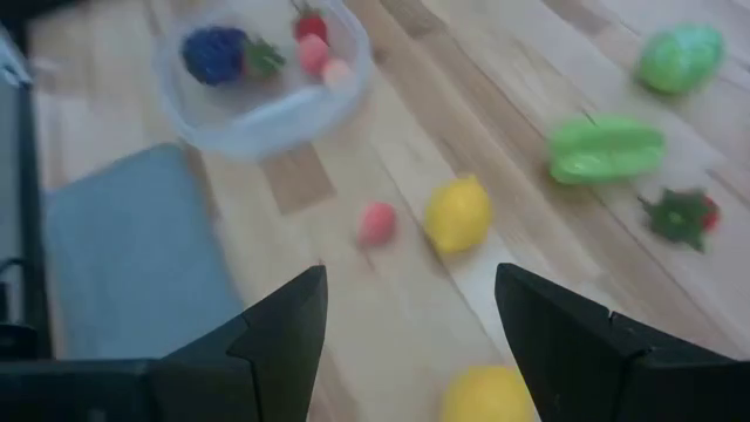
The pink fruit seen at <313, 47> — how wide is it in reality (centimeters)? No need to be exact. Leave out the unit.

3

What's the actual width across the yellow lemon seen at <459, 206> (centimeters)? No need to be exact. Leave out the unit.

5

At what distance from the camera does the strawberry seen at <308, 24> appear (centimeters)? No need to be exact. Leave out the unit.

34

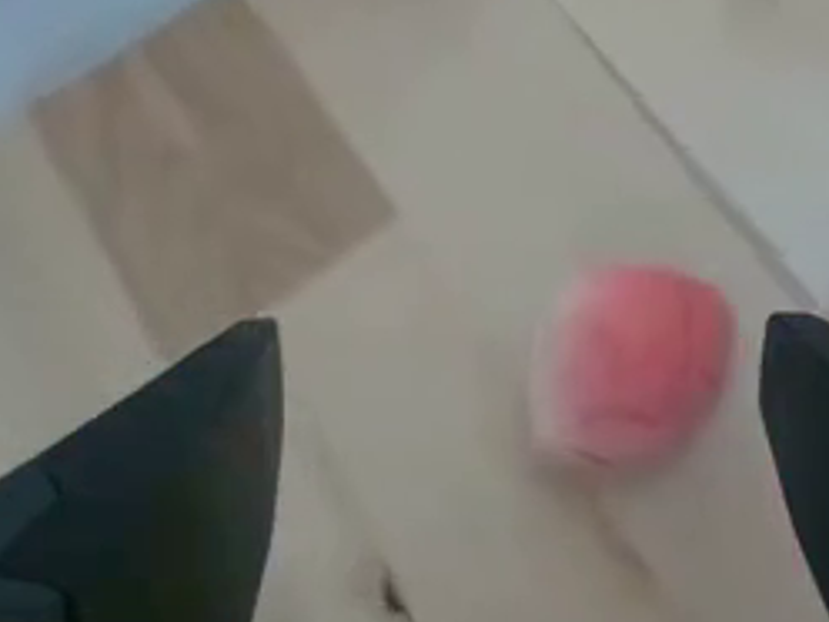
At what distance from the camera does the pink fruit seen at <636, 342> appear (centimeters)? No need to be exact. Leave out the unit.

14

